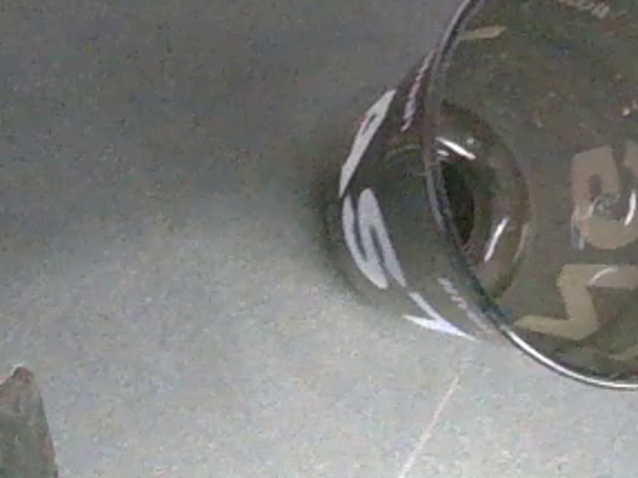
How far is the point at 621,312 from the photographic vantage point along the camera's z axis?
0.659 feet

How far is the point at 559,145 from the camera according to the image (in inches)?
9.16

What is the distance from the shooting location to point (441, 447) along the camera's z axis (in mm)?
248

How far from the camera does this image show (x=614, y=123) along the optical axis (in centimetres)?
21.5

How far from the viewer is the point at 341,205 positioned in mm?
224

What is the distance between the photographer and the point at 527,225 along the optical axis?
0.244m

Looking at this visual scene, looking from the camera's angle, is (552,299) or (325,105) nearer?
(552,299)

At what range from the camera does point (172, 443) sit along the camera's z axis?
0.225 m

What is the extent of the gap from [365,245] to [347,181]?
2.1 cm

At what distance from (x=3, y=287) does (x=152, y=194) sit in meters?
0.040

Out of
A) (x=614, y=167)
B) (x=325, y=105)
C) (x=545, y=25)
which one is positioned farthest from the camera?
(x=325, y=105)

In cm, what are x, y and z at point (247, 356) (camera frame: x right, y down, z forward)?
(-1.7, 2.9, 23.2)

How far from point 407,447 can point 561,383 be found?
0.174 ft

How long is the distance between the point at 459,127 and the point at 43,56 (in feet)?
0.356

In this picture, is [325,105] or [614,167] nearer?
[614,167]

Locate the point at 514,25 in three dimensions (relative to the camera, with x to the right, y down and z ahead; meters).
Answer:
(0.046, -0.050, 0.199)

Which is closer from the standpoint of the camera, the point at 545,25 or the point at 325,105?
the point at 545,25

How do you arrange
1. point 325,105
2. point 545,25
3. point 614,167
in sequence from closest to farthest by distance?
point 545,25
point 614,167
point 325,105

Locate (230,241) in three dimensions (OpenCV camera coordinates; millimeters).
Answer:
(-22, 0, 234)

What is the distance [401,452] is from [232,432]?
0.047 m

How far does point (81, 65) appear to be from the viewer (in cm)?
22.5

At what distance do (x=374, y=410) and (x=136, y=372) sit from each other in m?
0.063

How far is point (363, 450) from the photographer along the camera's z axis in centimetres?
24.0
